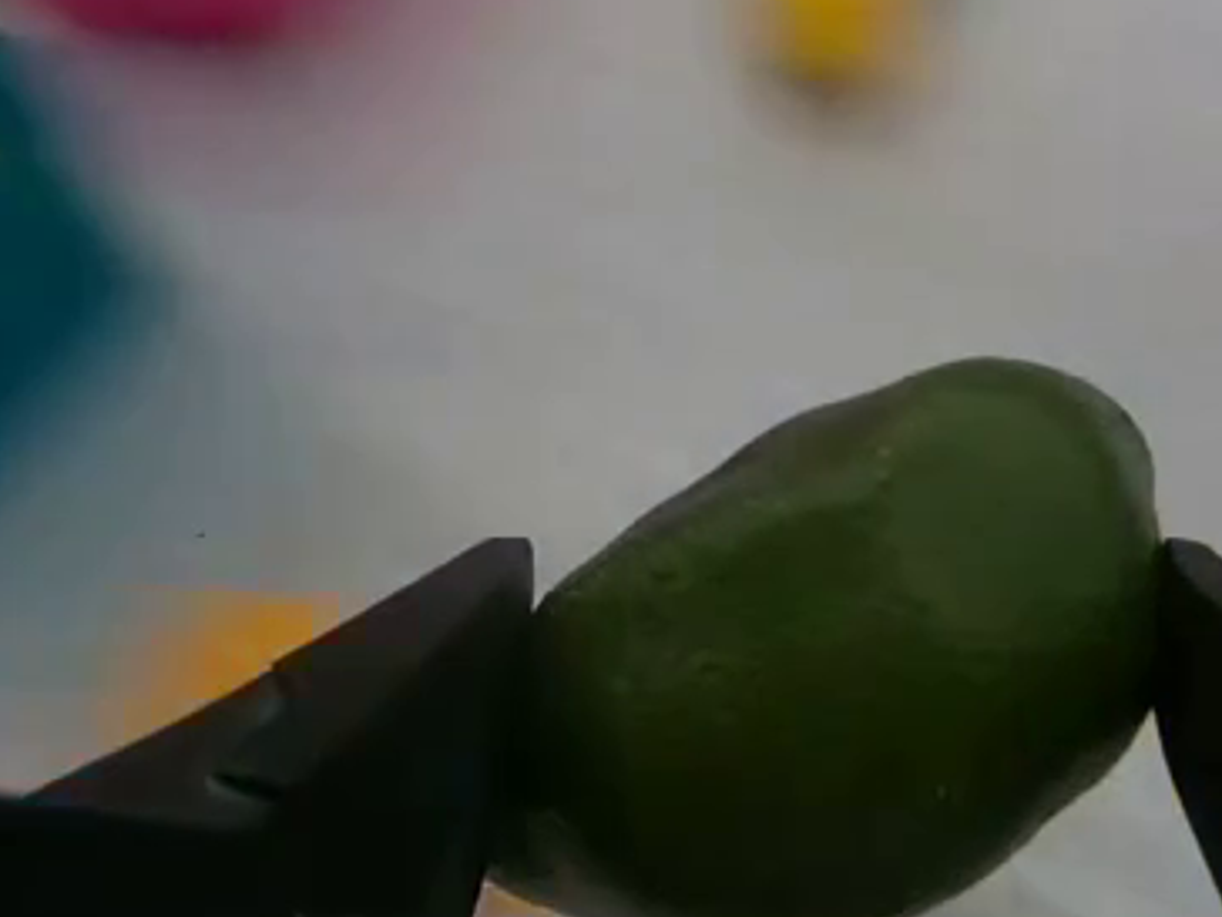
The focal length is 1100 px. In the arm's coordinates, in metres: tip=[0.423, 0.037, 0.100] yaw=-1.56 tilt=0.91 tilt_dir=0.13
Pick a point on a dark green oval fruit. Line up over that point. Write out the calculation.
Dark green oval fruit: at (844, 653)
Where the gripper would land: (854, 580)
Gap right in the picture: about 0.000 m
Gap up in the picture: about -0.013 m
Picture right, in the arm's axes = (cos(yaw), sin(yaw)) = (cos(-1.56), sin(-1.56)) = (0.011, -1.000)
Picture up, in the arm's axes = (-sin(yaw), cos(yaw)) = (1.000, 0.011)
Move = gap right * picture right + gap up * picture up = 0.000 * (0.011, -1.000) + (-0.013) * (1.000, 0.011) = (-0.013, 0.000) m
New position = tip + move = (0.423, 0.037) + (-0.013, 0.000) = (0.410, 0.037) m
Length of the move = sqrt((-0.013)^2 + 0.000^2) = 0.013 m
Lined up before the move (within 0.02 m)? 0.013 < 0.02, so yes
